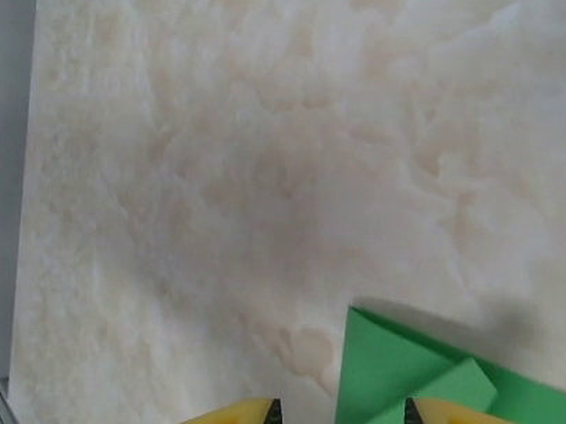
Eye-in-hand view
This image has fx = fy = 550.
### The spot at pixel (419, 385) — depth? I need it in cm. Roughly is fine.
Approximately 20 centimeters.

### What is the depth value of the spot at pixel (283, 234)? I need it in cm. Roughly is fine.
27 centimeters.

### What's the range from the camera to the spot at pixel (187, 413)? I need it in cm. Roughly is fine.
35 centimeters from the camera.

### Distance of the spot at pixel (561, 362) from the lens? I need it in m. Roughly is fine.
Maybe 0.16 meters.

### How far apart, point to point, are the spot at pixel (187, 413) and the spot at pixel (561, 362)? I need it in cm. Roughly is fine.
Just about 25 centimeters.

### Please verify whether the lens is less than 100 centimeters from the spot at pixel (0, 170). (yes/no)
yes

